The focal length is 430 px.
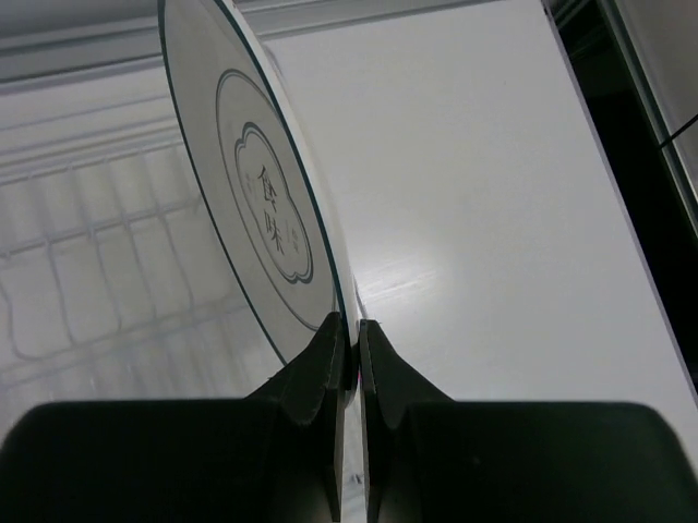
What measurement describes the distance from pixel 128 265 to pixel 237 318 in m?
0.11

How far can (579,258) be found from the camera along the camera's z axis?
19.97 inches

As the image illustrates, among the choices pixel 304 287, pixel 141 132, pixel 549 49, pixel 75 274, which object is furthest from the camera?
pixel 549 49

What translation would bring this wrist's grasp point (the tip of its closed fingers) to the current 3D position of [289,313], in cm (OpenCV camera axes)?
(-3.2, 0.2, 7.2)

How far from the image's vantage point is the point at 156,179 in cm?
40.8

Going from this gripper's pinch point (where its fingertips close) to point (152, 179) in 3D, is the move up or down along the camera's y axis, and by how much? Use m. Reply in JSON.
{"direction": "up", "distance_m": 0.105}

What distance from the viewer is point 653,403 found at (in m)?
0.51

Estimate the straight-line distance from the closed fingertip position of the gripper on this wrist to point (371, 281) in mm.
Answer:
296

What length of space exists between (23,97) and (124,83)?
87 mm

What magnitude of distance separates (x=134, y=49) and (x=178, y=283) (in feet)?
0.78

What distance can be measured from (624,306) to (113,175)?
57.8 centimetres

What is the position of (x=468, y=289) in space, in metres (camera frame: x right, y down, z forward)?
(0.121, 0.024, 0.468)

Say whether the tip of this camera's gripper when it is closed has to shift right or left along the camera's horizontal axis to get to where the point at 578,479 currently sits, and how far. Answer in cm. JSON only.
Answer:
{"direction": "right", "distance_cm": 1.9}

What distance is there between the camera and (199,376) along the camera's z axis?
1.293 ft

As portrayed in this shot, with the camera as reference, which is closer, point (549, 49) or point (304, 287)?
point (304, 287)

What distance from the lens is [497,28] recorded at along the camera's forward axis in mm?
527

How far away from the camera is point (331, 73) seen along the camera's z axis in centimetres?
46.6

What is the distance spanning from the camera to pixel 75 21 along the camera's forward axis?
40.3 cm

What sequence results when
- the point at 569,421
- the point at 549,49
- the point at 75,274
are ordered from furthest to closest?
1. the point at 549,49
2. the point at 75,274
3. the point at 569,421

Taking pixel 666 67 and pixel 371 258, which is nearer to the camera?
pixel 371 258

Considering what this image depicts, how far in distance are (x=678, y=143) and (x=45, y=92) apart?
0.81m

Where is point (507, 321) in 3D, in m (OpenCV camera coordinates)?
(0.167, 0.061, 0.473)

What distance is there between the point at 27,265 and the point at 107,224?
7.3 centimetres

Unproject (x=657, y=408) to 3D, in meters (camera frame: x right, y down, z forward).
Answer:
(0.357, 0.168, 0.505)

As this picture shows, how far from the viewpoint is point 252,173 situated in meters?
0.19

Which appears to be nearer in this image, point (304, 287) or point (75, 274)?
point (304, 287)

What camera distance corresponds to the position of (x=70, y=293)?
0.38 metres
